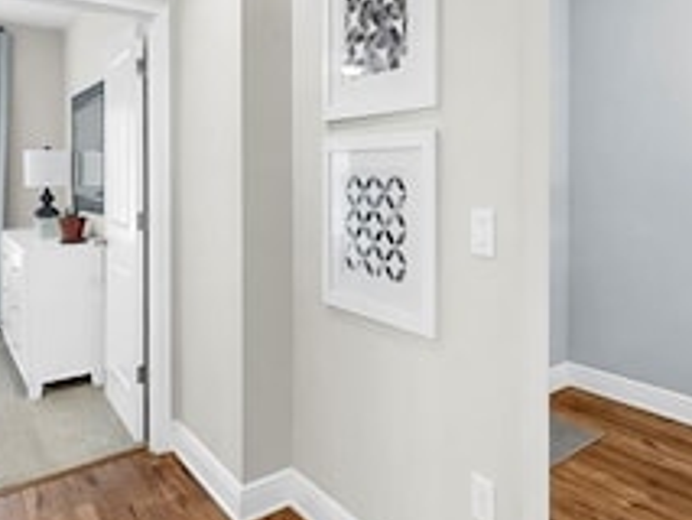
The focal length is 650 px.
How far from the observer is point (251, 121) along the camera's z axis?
2.33m

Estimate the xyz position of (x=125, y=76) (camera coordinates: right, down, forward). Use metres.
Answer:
(-1.00, -0.90, 3.12)

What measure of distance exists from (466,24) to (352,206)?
2.42ft

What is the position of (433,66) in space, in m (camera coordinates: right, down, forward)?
(0.25, -0.54, 1.69)

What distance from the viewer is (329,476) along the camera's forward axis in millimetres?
2359

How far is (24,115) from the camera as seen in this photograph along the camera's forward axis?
524 centimetres

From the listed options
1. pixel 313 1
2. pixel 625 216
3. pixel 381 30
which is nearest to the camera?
pixel 381 30

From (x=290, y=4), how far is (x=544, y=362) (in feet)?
5.16

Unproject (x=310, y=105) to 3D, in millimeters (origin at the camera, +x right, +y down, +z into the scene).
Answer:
(-101, -577, 2317)

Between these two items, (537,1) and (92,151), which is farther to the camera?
(92,151)

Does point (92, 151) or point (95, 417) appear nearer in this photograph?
point (95, 417)

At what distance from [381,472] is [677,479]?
1.31 metres

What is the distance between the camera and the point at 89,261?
12.8 feet

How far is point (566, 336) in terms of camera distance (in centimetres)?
364

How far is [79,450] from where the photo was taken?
3.13m

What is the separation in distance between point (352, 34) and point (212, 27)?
70 cm

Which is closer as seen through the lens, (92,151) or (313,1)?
(313,1)

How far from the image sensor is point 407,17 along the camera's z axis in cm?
178

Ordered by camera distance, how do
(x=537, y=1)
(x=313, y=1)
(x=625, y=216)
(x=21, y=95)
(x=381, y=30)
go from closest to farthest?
(x=537, y=1)
(x=381, y=30)
(x=313, y=1)
(x=625, y=216)
(x=21, y=95)

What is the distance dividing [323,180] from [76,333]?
219 centimetres

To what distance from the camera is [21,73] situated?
205 inches

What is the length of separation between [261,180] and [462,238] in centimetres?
95

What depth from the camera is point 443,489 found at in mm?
1861
